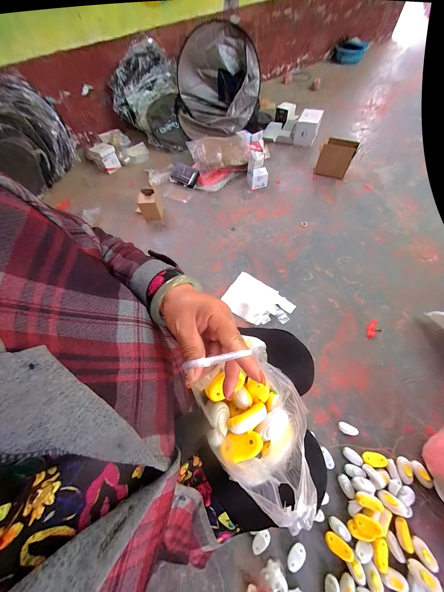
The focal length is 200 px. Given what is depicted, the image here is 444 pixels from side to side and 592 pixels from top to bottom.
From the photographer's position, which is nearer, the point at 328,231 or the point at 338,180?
the point at 328,231

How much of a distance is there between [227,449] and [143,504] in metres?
0.16

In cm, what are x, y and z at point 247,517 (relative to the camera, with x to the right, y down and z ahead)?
(3.8, 33.3, 29.7)

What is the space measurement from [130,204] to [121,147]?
3.083ft

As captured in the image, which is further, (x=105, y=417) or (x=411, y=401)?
(x=411, y=401)

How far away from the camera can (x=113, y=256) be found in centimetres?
27.7

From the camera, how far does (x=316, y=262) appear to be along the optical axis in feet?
3.07

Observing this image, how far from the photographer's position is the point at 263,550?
0.51 m

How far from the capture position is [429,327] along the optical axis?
0.78 meters

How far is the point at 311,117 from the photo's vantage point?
1327 millimetres

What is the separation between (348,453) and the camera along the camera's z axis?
59.8 centimetres

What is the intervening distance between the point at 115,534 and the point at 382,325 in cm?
94.7

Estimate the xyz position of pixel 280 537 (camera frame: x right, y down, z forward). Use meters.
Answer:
(0.156, 0.647, 0.530)

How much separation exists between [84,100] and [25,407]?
258.9 cm

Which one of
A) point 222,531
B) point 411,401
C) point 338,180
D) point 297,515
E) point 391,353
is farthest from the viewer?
point 338,180

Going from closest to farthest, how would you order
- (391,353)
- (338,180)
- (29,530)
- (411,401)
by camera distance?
(29,530), (411,401), (391,353), (338,180)

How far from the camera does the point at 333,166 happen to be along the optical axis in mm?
1174

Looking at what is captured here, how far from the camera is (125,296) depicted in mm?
212

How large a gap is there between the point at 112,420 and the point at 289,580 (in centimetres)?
76.5

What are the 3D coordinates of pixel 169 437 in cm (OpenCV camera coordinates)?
(-5.1, 14.0, 19.5)

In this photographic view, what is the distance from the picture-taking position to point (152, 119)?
4.893 feet

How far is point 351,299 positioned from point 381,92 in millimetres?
2118

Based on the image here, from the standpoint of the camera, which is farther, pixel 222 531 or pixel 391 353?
pixel 391 353
